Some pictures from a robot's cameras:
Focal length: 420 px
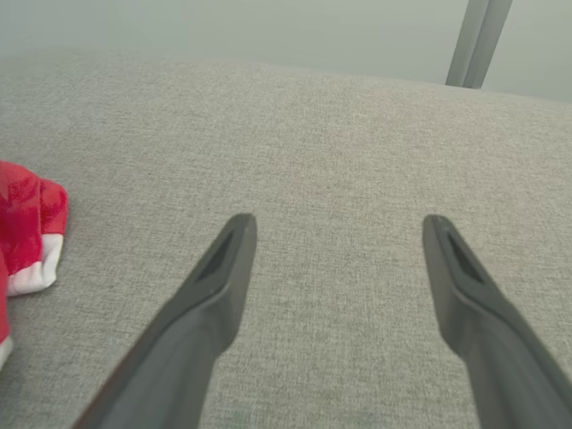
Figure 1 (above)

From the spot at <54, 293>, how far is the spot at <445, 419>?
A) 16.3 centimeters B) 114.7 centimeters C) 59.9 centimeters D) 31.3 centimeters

A

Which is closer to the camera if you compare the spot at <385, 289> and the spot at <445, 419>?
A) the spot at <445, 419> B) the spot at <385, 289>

A

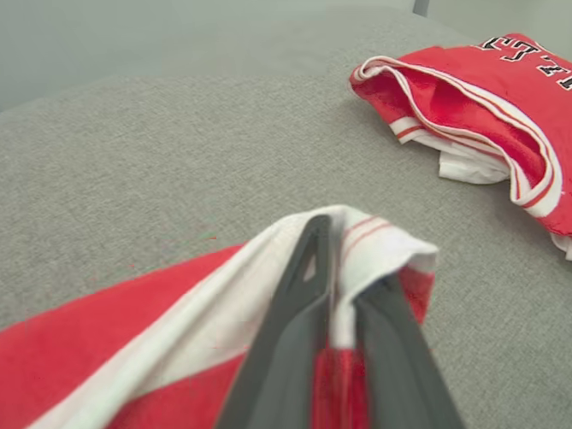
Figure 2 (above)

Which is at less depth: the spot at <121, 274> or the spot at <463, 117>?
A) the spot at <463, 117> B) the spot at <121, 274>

B

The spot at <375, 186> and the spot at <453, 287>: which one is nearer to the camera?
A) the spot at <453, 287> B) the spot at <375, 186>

A

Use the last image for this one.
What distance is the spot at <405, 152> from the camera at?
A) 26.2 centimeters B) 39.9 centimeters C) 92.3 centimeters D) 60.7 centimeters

A

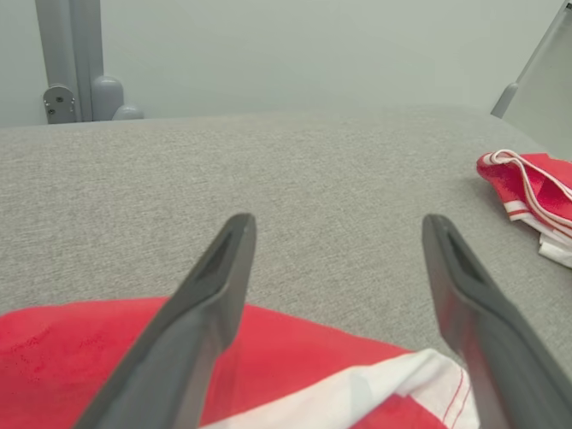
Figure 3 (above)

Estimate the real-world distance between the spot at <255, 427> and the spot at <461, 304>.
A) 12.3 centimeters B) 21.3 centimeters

A

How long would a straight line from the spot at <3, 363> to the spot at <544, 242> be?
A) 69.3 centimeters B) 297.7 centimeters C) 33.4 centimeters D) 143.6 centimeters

C

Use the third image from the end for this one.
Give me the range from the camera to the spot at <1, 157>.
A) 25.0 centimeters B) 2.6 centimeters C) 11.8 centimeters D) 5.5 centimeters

A

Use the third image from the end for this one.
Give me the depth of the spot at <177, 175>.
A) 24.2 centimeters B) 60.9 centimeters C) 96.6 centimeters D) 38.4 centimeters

A

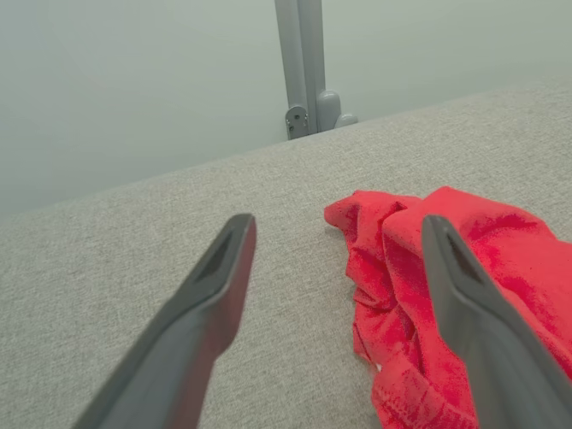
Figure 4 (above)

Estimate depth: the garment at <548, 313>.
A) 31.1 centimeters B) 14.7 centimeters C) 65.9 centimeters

B

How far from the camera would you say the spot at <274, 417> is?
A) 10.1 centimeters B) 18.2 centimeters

B

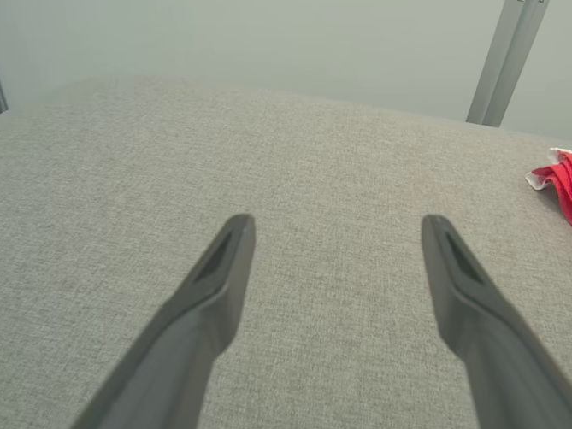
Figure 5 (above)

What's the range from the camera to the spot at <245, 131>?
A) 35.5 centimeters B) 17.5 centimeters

A

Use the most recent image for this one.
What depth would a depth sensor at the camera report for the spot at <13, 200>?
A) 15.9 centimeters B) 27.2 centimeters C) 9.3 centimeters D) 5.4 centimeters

B

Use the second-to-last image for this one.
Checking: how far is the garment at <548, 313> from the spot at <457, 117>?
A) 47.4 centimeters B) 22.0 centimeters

B

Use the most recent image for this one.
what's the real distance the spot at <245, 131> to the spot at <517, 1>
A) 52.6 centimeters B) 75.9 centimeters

A

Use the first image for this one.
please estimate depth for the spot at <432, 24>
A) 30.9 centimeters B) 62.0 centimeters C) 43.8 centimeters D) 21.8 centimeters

B

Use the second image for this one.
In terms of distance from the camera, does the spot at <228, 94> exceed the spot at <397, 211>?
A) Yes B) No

A

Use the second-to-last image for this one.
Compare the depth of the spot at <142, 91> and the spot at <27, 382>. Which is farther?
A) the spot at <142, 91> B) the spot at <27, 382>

A

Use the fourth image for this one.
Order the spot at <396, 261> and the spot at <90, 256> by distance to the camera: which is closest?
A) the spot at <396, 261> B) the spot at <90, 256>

A

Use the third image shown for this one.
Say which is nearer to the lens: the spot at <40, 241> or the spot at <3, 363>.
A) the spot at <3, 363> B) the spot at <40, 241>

A

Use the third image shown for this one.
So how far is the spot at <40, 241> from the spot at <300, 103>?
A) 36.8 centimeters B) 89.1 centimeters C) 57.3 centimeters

C

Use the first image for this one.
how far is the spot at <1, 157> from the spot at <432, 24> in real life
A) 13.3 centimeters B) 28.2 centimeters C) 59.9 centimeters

C

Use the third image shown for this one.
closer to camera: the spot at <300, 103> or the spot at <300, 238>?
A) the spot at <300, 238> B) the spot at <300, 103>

A

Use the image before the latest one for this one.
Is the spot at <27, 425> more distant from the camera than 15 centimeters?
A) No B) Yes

B

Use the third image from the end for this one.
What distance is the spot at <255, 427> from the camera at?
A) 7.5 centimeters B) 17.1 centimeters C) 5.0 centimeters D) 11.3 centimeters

B

